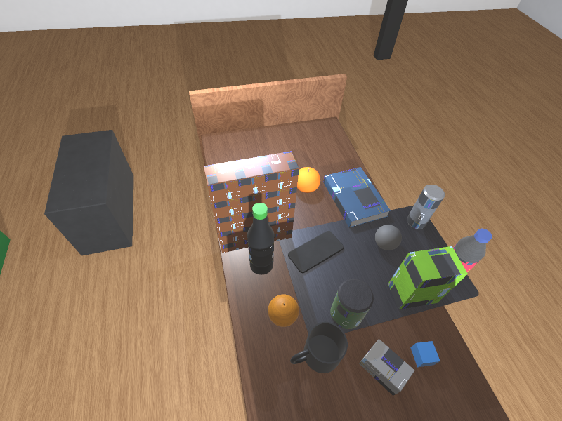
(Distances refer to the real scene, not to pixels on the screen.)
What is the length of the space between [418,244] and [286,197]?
1.326ft

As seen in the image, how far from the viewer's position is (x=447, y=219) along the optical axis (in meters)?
1.974

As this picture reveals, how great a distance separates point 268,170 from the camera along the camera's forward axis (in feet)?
2.207

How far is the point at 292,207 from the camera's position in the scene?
2.565 ft

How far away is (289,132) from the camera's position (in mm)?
1161

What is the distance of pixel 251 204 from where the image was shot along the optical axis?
2.395 feet

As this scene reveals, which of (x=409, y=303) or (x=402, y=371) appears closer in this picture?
(x=402, y=371)

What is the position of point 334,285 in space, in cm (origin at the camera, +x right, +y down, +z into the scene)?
(13.0, 18.4, 80.9)

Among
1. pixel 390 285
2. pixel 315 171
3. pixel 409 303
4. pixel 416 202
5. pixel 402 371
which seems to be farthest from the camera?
pixel 315 171

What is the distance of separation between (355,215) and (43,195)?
77.52 inches

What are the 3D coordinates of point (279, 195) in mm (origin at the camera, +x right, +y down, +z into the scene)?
(-4, -34, 733)

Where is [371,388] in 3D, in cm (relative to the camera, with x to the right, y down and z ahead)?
(18.6, 36.5, 67.4)

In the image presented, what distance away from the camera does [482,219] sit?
198.6 centimetres

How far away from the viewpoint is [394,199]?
2.059m

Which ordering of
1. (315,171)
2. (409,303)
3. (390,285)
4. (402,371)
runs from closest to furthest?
(402,371)
(409,303)
(390,285)
(315,171)

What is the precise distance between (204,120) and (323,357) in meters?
0.810

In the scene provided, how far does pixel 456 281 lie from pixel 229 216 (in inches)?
19.96

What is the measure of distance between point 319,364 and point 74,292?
4.855 ft

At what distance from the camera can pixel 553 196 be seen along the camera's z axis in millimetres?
2120

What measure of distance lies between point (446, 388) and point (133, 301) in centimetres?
141.3

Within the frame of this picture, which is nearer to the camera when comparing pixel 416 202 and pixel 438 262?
pixel 438 262

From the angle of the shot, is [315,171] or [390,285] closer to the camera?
[390,285]

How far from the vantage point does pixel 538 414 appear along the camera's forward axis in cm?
136.6
